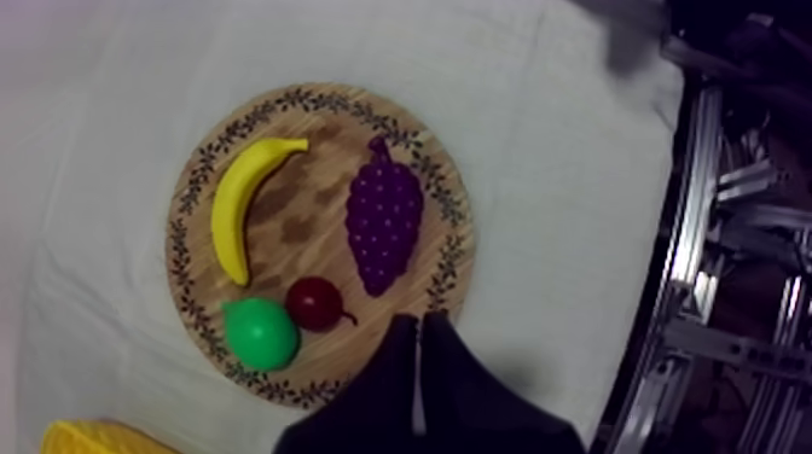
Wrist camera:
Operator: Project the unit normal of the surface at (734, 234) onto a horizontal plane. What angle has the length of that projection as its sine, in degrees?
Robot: 5
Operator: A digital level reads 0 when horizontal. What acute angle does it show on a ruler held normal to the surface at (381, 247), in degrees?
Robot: 64
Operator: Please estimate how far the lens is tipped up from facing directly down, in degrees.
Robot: 9
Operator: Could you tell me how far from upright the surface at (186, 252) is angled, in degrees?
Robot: 86
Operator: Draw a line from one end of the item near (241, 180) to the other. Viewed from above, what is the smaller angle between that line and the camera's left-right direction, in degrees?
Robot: 67
